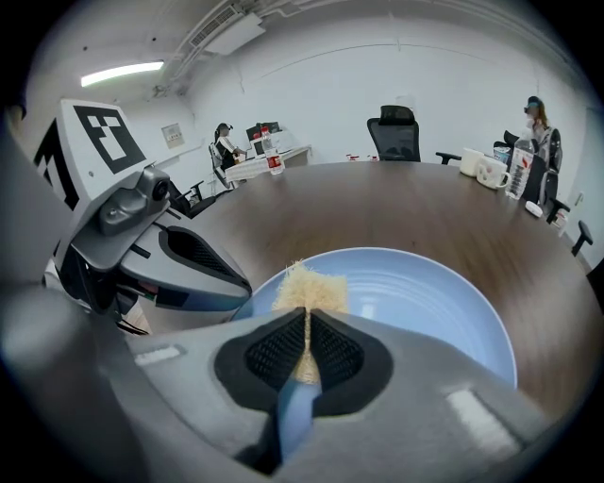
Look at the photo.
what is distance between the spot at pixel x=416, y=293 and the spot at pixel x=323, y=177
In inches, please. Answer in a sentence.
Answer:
A string stretched from the spot at pixel x=416, y=293 to the spot at pixel x=323, y=177 would measure 18.4 in.
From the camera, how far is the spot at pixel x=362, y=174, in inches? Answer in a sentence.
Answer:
In camera coordinates, the spot at pixel x=362, y=174 has a depth of 18.0 in.
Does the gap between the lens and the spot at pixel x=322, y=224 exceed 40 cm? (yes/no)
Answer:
No.
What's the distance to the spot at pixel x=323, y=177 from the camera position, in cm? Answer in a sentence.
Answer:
Along the camera's viewing axis, the spot at pixel x=323, y=177 is 49.7 cm out.
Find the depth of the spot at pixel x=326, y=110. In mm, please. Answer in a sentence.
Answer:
The spot at pixel x=326, y=110 lies at roughly 1998 mm from the camera.
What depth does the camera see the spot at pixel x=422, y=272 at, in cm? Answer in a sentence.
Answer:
The distance from the camera to the spot at pixel x=422, y=272 is 12.7 cm.
